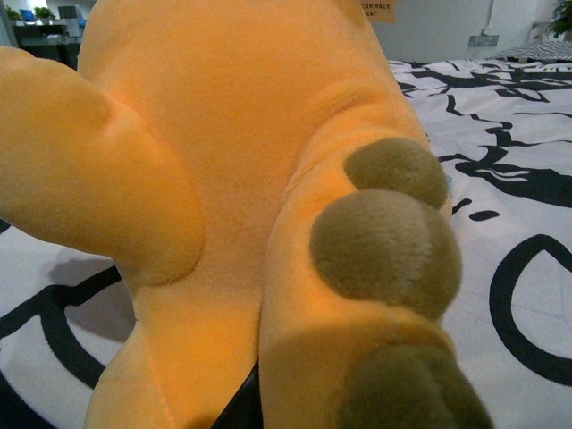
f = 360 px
Operator: Is it more than 3 centimetres from the camera to the spot at pixel column 374, row 181? Write 1 for yes and 0 for no.
Robot: 1
Operator: In this picture, how far from the camera is the spot at pixel column 174, row 41?
Robot: 9.6 centimetres
Operator: distance camera the spot at pixel column 45, row 353
Robot: 13.0 centimetres
